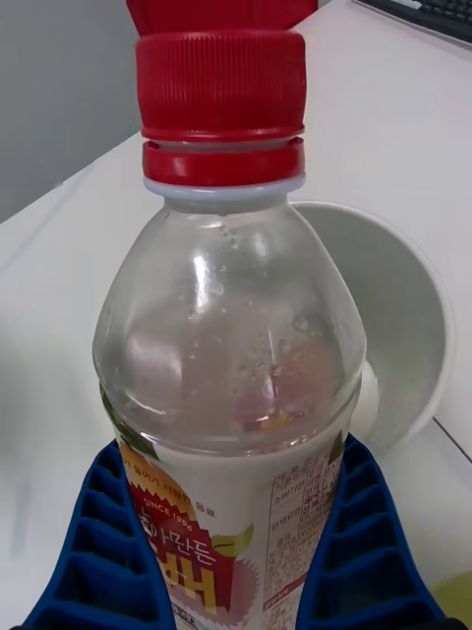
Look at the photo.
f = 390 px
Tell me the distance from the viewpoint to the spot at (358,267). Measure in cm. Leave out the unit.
33.5
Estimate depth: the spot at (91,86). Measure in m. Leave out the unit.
1.136
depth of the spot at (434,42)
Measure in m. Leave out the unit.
0.652
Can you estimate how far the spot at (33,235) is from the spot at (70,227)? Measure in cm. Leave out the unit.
7.7
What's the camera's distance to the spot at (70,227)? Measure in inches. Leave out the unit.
26.9
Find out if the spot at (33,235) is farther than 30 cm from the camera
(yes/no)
Yes.
